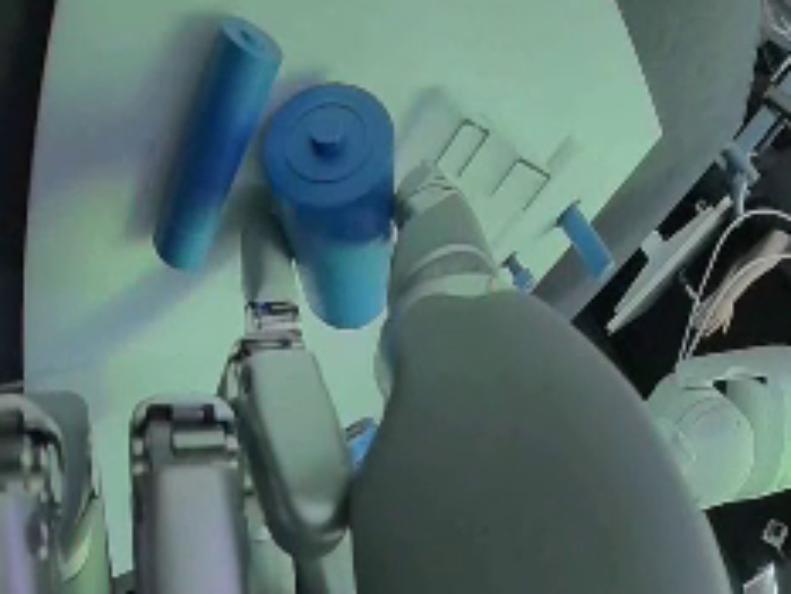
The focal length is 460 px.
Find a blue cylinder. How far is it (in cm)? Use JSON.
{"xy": [242, 69], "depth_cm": 8.6}
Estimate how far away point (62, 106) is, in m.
0.08
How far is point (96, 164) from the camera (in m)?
0.09
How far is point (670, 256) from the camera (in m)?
1.38
